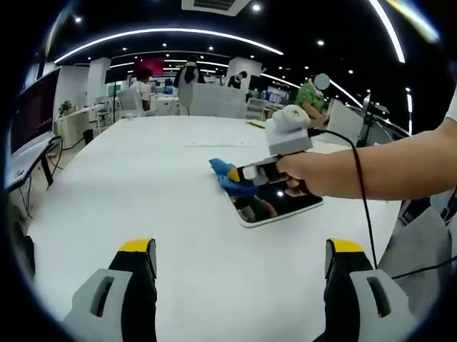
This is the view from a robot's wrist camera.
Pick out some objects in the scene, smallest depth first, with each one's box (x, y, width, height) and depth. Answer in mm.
gray chair: [117, 88, 39, 30]; 1325 mm
black monitor: [249, 76, 22, 15]; 3478 mm

